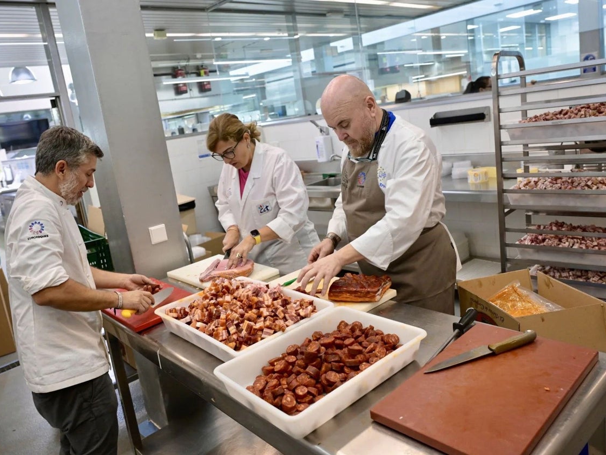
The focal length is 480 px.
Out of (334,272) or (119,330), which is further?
(119,330)

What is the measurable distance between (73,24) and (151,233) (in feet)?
4.13

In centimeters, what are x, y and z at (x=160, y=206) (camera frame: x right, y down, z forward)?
(-88, -13, 295)

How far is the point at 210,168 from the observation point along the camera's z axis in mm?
6531

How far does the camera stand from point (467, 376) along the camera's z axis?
4.20ft

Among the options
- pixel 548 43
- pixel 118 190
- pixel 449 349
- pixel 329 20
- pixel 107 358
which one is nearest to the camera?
pixel 449 349

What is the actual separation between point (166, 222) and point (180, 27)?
5.48m

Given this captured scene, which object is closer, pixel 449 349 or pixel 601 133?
pixel 449 349

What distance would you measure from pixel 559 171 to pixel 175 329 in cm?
232

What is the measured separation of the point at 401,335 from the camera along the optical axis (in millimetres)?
1552

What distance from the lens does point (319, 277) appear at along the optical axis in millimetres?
1895

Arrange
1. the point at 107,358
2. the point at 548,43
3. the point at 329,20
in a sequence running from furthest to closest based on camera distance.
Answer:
1. the point at 329,20
2. the point at 548,43
3. the point at 107,358

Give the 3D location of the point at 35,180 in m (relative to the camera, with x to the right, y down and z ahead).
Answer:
(-1.12, -0.20, 1.99)

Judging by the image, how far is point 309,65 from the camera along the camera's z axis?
6.04m

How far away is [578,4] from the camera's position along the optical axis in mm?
3502

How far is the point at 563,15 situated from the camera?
3.65 m

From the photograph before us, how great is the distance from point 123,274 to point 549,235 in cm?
258

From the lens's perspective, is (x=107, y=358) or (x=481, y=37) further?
(x=481, y=37)

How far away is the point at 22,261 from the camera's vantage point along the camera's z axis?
1.83m

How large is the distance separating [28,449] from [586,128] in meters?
4.06

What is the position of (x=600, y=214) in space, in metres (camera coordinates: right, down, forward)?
(1.76, -0.08, 2.79)

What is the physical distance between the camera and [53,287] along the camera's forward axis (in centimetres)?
184

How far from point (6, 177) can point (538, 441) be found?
21.4 feet
